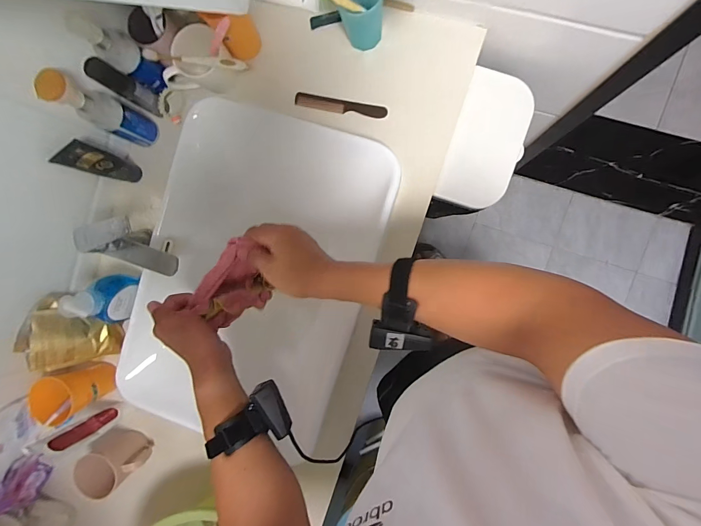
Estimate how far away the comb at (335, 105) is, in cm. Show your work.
Edges: (294, 98), (387, 114)
Real size ≈ 17.5 cm
Size in the image = sqrt((387 - 294)^2 + (114 - 98)^2) = 94 px
Focal length ≈ 360 px
Distance = focal length * real size / size in the image = 360 * 17.5 / 94 = 67.0 cm
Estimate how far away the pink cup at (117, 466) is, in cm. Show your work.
Edges: (77, 489), (141, 432)
Real size ≈ 15.7 cm
Size in the image = sqrt((141 - 77)^2 + (489 - 432)^2) = 86 px
Distance = focal length * real size / size in the image = 360 * 15.7 / 86 = 65.7 cm
